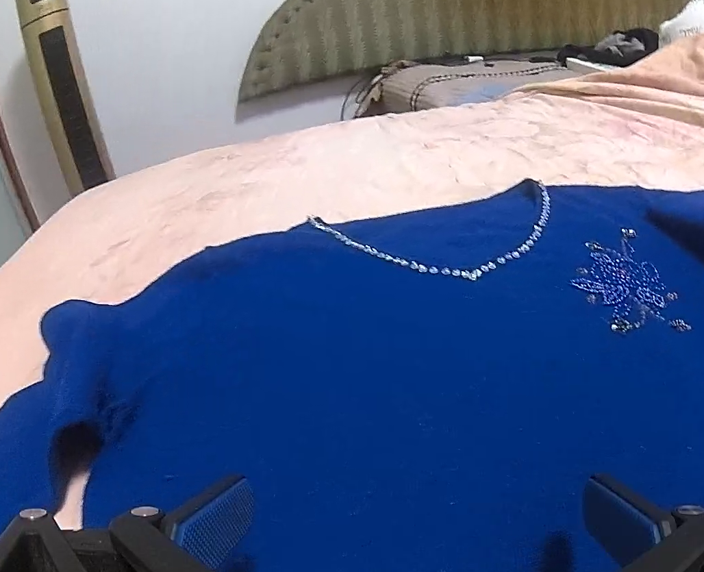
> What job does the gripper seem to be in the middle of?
Handling or folding a garment
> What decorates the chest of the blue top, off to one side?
It has a flower-like design made of shiny beads.
> Can you tell if the surface at [416, 533] is more than 10 cm away from the camera? Yes or no?
yes
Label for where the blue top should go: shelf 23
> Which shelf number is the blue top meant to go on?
The blue top should go on shelf 23.
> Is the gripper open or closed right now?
Open
